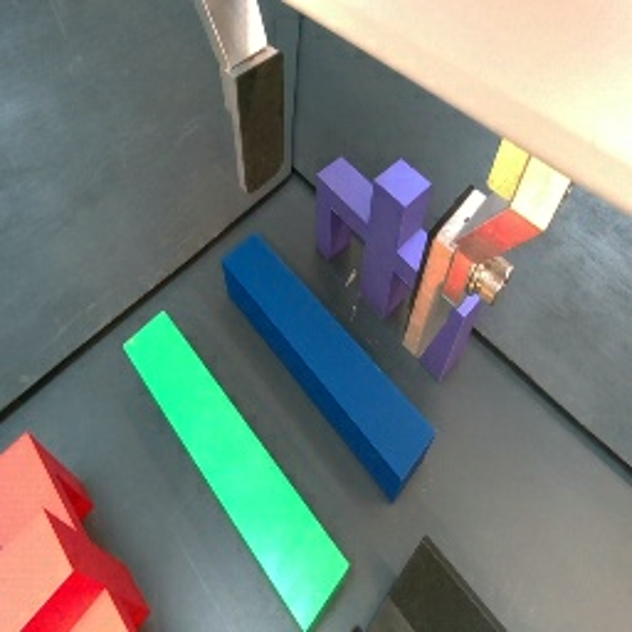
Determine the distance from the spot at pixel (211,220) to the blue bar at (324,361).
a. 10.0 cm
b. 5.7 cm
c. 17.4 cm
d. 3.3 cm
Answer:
c
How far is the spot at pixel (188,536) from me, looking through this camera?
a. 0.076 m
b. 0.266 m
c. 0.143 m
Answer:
b
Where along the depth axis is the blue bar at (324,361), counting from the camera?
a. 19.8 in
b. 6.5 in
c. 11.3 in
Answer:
c
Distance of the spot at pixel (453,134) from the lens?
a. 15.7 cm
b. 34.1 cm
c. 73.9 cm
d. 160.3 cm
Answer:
b
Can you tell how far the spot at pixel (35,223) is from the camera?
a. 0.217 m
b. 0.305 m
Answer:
b
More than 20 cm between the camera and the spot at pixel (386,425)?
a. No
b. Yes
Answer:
b
